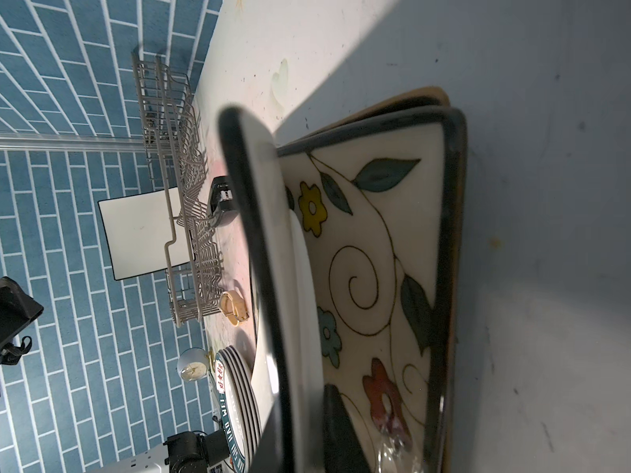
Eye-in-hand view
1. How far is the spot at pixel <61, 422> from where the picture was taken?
68.9 centimeters.
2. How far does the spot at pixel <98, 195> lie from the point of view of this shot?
74.3 centimeters.
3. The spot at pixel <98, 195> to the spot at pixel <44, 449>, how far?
66.8 centimeters.
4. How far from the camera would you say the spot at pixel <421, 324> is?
10.3 centimeters.
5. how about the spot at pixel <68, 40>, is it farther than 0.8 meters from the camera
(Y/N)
N.
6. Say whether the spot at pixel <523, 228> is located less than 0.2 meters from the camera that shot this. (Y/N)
Y.
